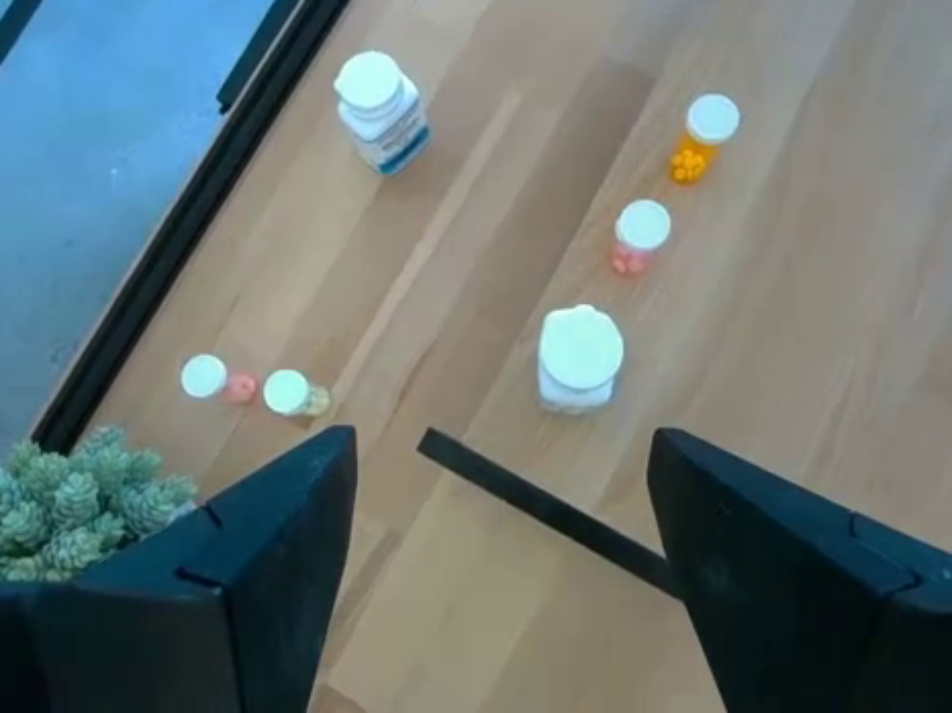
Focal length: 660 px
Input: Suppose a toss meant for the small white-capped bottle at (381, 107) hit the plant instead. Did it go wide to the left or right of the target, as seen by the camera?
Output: left
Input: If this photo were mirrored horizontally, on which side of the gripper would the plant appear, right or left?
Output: right
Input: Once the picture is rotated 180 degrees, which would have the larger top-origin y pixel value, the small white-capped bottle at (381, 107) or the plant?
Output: the small white-capped bottle
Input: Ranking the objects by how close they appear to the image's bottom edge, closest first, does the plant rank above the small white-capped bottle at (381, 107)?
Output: yes
